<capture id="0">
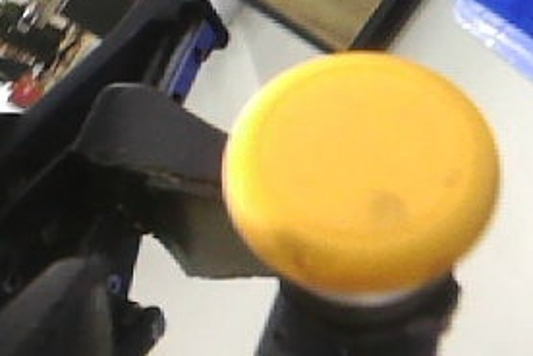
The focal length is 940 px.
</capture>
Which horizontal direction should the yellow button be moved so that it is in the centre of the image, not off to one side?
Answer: left
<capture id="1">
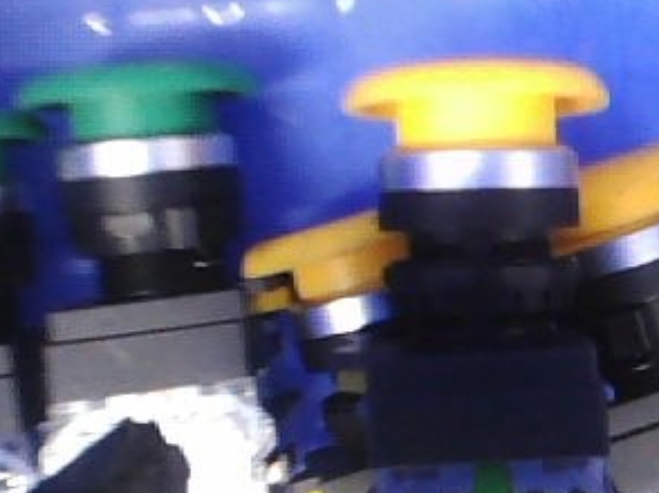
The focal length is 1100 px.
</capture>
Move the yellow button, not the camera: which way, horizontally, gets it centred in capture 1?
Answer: left
